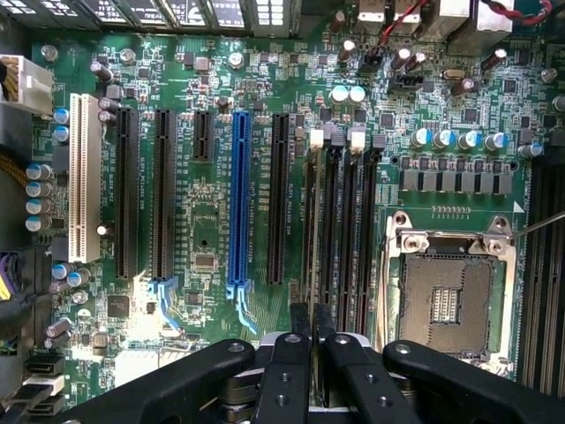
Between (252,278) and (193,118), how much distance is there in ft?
0.301

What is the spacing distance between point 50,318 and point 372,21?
0.230m

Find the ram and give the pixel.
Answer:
[313, 265]

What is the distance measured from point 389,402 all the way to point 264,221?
124 mm

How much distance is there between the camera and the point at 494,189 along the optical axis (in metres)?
0.183

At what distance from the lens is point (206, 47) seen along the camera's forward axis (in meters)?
0.184

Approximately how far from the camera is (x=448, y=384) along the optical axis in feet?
0.287

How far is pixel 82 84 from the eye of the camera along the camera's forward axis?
18.4cm

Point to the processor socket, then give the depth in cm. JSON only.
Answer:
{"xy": [445, 296], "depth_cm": 19.1}

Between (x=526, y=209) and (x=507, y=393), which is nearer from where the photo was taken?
(x=507, y=393)

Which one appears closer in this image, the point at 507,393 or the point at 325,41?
the point at 507,393

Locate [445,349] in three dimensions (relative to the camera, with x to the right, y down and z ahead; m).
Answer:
(0.091, 0.074, 0.192)

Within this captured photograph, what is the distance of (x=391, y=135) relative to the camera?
18.7cm

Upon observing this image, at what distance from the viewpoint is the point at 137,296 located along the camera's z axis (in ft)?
0.623

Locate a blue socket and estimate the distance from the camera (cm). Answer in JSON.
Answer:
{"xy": [237, 203], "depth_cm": 18.2}

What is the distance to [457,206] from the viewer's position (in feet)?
0.622

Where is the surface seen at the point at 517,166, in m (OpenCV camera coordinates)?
(0.130, -0.027, 0.189)

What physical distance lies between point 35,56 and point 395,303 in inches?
9.23

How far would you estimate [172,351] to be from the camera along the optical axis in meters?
0.188

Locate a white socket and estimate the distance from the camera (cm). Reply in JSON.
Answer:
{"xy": [84, 177], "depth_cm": 17.3}
